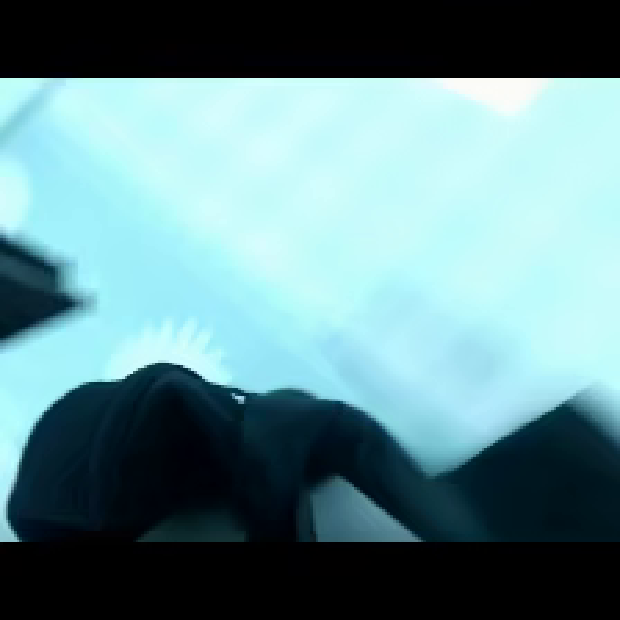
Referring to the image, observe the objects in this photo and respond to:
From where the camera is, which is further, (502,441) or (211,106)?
(211,106)

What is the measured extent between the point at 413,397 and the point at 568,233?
0.17 m

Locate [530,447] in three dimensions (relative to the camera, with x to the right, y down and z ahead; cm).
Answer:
(17.6, 6.9, 42.9)

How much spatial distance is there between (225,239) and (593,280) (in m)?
0.30

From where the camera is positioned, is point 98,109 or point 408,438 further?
point 98,109

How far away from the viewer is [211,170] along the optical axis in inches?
23.69

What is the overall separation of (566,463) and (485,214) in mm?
201

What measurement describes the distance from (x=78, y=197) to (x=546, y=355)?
463 millimetres

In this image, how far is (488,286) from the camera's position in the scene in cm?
48.1

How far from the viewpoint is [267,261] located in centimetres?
55.5

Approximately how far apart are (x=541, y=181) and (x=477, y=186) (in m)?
0.05

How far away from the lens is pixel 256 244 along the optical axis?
1.853 ft

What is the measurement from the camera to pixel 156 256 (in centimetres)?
59.2

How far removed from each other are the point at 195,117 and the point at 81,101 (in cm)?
14.6

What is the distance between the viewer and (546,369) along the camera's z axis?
445mm

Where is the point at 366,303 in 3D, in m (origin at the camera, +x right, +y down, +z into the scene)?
(0.078, -0.033, 0.509)

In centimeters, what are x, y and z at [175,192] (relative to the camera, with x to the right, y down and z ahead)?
(-8.9, -14.6, 60.7)

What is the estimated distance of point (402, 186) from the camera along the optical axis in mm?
534

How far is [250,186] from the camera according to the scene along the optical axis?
58.2cm

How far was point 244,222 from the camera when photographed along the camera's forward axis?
0.57m
